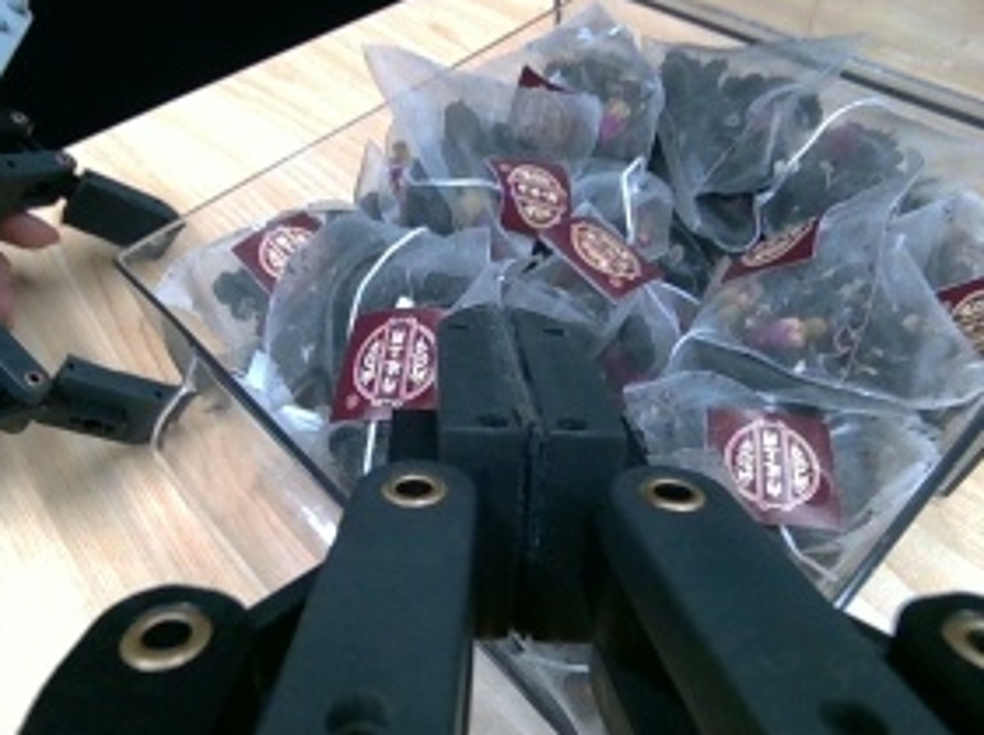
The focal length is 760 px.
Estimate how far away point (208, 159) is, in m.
0.35
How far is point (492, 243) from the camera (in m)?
0.15
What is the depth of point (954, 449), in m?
0.11
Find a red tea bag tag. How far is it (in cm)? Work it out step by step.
Position in the image: (775, 449)
Opposite edges: (726, 470), (831, 470)
Apparent span = 831 - 726 = 105 px
Physical span ≈ 1.7 cm
Depth = focal length * physical span / apparent span = 760 * 1.7 / 105 = 12.3 cm
